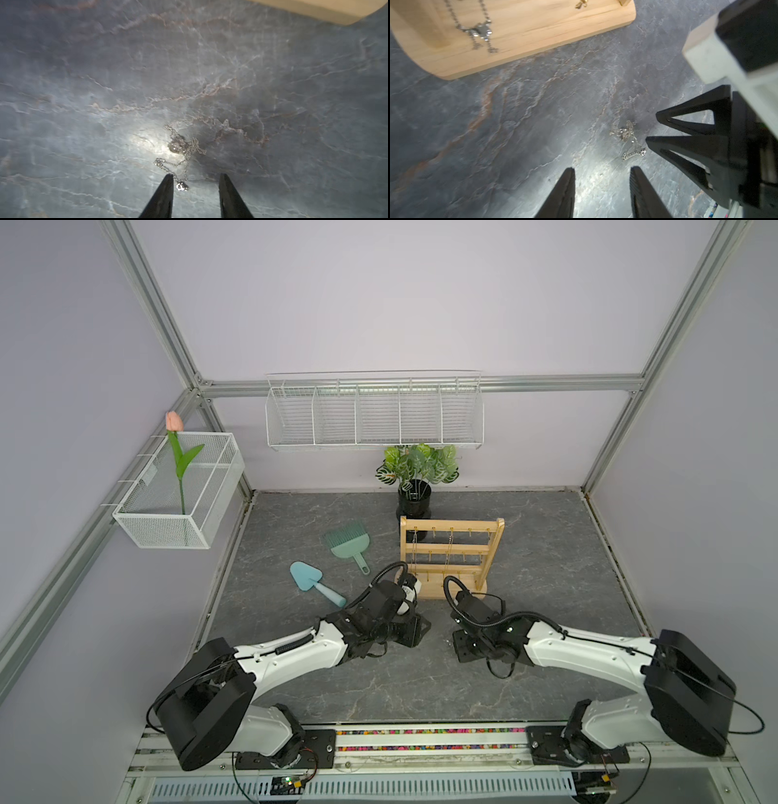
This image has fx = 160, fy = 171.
### how far ahead along the gripper direction is the jewelry display stand at x=532, y=23
Report lengths in inches.
Around 4.5 inches to go.

### how much sideways and how much vertical for the gripper to target the jewelry display stand at x=532, y=23
Report lengths in inches.
Slide 2.8 inches to the left and 2.8 inches up.

